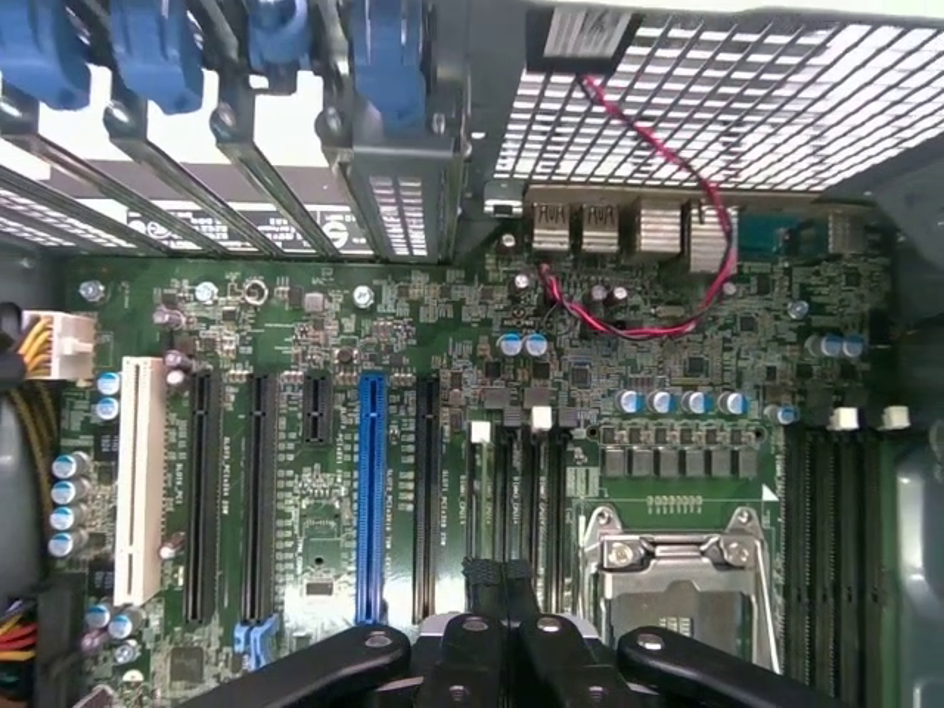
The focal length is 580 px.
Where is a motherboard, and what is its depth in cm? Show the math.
Pixel: (351, 428)
Edge pixels: (61, 476), (870, 444)
Apparent size = √((870 - 61)² + (476 - 444)²) = 810 px
Actual size ≈ 30.1 cm
Depth = focal length · actual size / apparent size = 580 · 30.1 / 810 = 21.6 cm
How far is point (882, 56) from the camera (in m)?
0.11
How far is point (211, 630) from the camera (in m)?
0.21
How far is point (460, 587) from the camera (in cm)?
21.9
